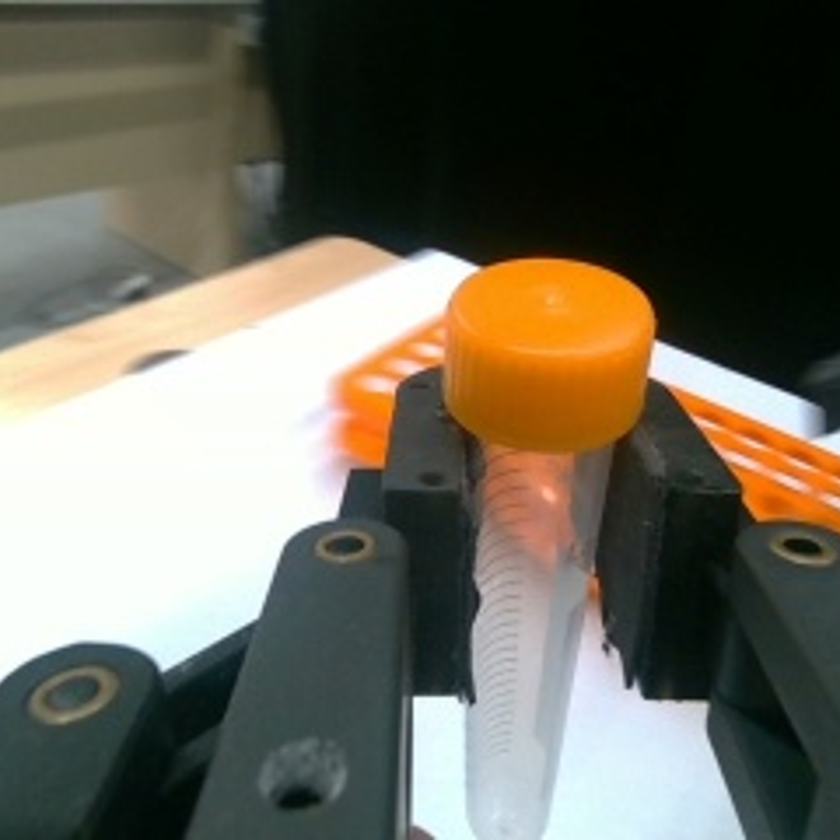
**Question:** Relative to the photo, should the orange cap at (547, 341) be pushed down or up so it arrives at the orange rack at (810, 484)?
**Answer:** down

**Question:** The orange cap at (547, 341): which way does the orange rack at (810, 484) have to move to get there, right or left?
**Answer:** left

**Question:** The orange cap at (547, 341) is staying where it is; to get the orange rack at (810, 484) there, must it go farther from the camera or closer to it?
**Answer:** closer

